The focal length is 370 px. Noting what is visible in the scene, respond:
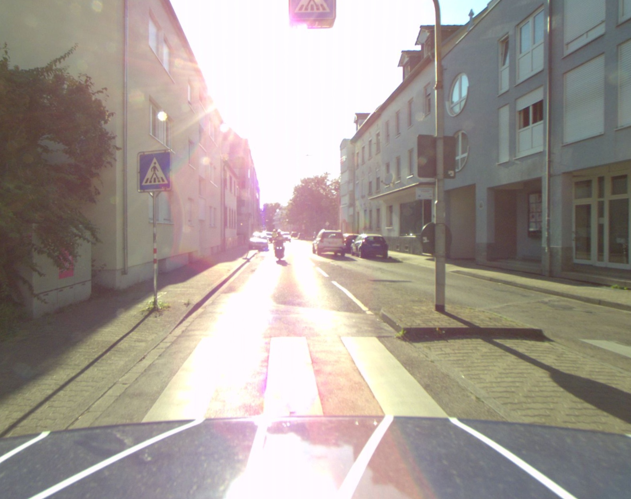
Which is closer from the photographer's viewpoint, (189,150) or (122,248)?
(122,248)

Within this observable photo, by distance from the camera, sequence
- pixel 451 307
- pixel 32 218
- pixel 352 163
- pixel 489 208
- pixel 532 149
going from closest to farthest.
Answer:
pixel 32 218 < pixel 451 307 < pixel 532 149 < pixel 489 208 < pixel 352 163

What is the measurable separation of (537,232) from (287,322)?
11882mm

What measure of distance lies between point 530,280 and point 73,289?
1701cm

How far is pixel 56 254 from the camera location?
5.77 metres

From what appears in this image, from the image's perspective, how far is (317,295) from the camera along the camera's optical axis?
14.6 meters

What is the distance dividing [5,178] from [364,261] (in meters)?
19.4

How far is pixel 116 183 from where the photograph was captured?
27.8 ft

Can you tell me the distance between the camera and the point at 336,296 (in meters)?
14.3

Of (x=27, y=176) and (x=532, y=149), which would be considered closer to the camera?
(x=27, y=176)

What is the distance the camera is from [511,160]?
1523 cm

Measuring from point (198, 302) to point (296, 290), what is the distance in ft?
24.5

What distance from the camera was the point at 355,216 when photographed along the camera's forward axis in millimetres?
40491

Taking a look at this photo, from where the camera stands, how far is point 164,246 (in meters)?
12.5

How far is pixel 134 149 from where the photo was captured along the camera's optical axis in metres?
9.55

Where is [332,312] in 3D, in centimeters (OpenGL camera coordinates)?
(40, -188, -1122)

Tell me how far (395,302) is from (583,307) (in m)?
5.22

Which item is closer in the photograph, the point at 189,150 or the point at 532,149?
the point at 532,149

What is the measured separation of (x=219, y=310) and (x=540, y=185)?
11782mm

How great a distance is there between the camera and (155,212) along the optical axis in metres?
11.8

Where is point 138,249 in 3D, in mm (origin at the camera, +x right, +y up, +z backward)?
(-5166, -4, -9995)

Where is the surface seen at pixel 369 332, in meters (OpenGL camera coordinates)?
(1.17, -1.91, -8.91)

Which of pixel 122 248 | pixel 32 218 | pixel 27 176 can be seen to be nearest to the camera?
pixel 32 218
